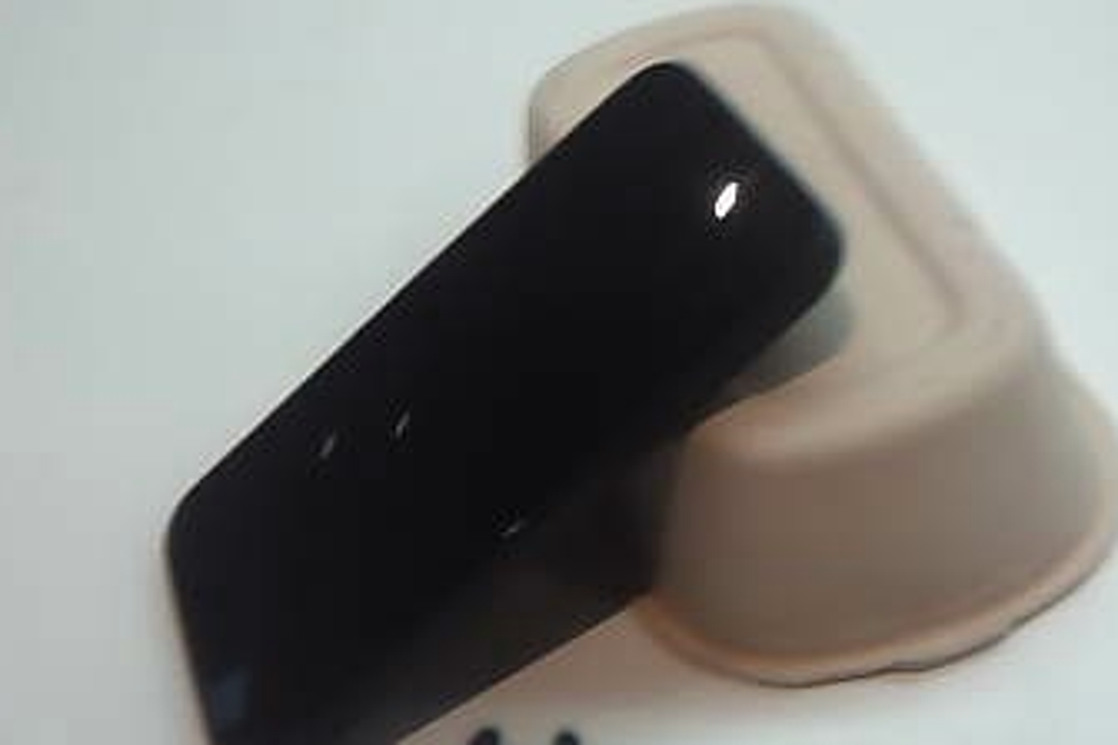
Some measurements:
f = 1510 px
Please work out how wide the black phone at (420, 527) is. Report lengths in metres. Format: JSON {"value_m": 0.083}
Guess the length of the black phone at (420, 527). Report lengths in metres. Format: JSON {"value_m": 0.161}
